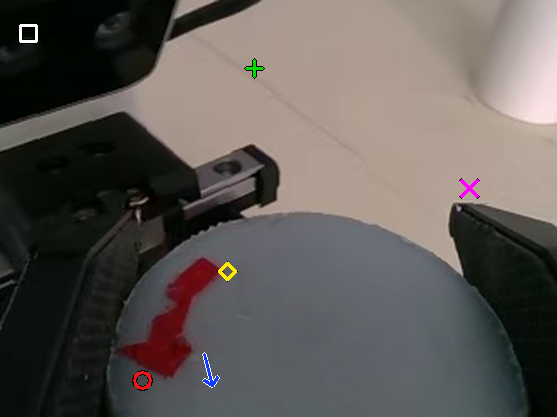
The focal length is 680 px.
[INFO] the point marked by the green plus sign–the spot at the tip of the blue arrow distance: 44.2 centimeters.
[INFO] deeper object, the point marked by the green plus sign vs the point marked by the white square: The point marked by the green plus sign.
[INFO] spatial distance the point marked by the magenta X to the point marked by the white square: 36.3 centimeters.
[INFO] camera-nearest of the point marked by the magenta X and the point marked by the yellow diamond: The point marked by the yellow diamond.
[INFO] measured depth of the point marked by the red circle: 7.4 centimeters.
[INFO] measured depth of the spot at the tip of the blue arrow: 7.4 centimeters.
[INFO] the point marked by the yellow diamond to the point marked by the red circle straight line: 1.8 centimeters.
